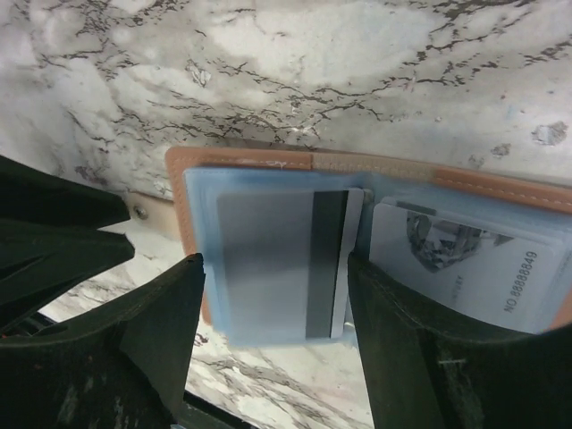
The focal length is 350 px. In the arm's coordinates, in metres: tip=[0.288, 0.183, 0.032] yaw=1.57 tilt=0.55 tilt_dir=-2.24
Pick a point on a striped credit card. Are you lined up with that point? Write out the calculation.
Striped credit card: pixel (260, 241)
Going straight down, the gripper lands at: (275, 262)
Offset right in the picture ≈ -0.005 m
Offset up in the picture ≈ 0.011 m
Picture right, in the arm's axes = (cos(yaw), sin(yaw)) = (cos(1.57), sin(1.57)) = (0.001, 1.000)
Picture up, in the arm's axes = (-sin(yaw), cos(yaw)) = (-1.000, 0.001)
Move = offset right · picture right + offset up · picture up = -0.005 · (0.001, 1.000) + 0.011 · (-1.000, 0.001) = (-0.011, -0.005) m
Target = tip + move = (0.288, 0.183) + (-0.011, -0.005) = (0.277, 0.178) m
Distance to move = √((-0.011)² + (-0.005)²) = 0.012 m
Lined up (within 0.02 m)? 0.012 < 0.02, so yes
